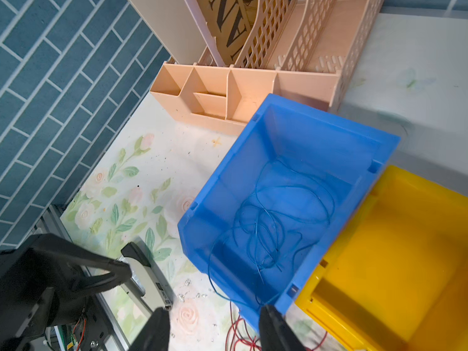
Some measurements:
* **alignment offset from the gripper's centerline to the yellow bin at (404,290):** 23.0 cm to the right; 11.9 cm down
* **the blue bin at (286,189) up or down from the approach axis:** down
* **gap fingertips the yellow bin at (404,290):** 28.3 cm
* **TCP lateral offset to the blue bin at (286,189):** 12.2 cm to the right
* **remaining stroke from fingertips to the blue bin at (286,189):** 24.7 cm
